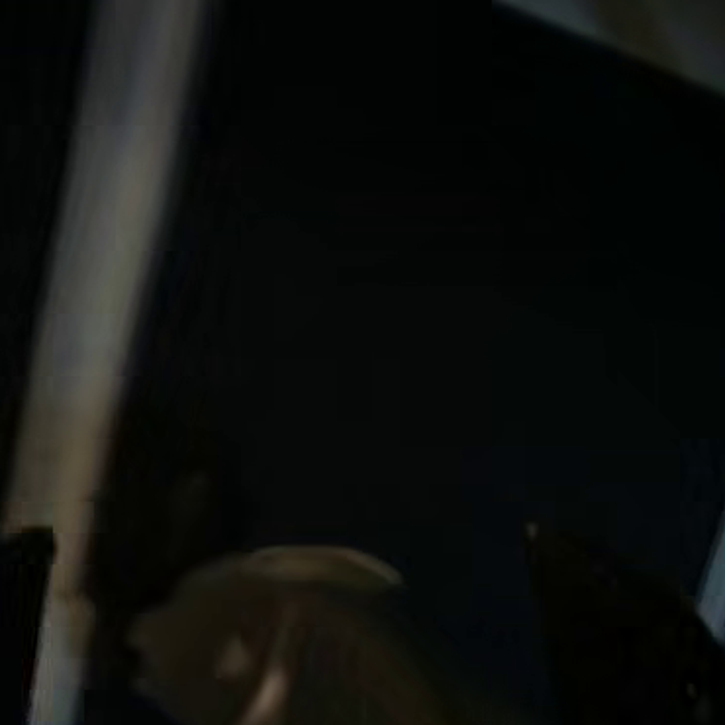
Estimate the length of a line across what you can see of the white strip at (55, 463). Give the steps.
True span: about 6.7 cm
Edge pixels: (15, 456), (102, 472)
Apparent span = sqrt((102 - 15)^2 + (472 - 456)^2) = 88 px
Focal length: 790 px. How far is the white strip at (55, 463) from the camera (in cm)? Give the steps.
Depth = focal length * true span / apparent span = 790 * 6.7 / 88 = 60.1 cm
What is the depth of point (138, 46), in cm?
59.8
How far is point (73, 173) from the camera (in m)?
0.60
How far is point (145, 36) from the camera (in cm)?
59.9
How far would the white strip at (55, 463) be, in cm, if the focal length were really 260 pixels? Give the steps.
Depth = focal length * true span / apparent span = 260 * 6.7 / 88 = 19.8 cm
